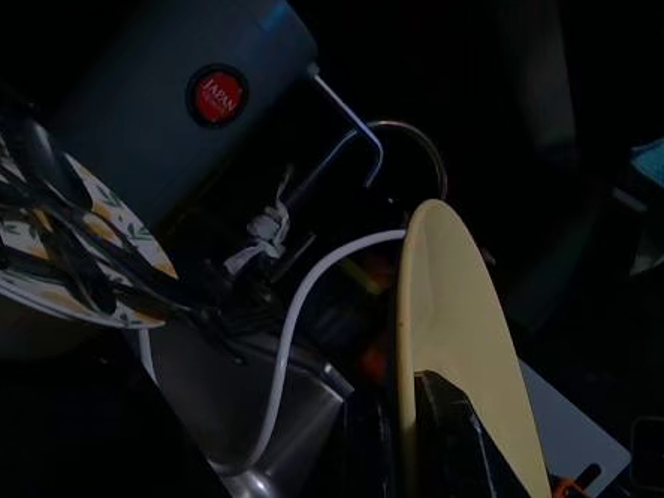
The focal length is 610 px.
(1) depth of pixel (406, 287)
Solution: Somewhere near 111mm.
(2) Where in the image do you see a plate, and how far from the camera (in millimetres)?
Solution: (455, 314), 204mm
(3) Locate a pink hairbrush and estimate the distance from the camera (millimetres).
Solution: I can't answer that: there isn't a pink hairbrush in the photo.
(4) Does the camera see pixel (266, 489) at a greater distance than pixel (60, 172)? (Y/N)
Solution: Y
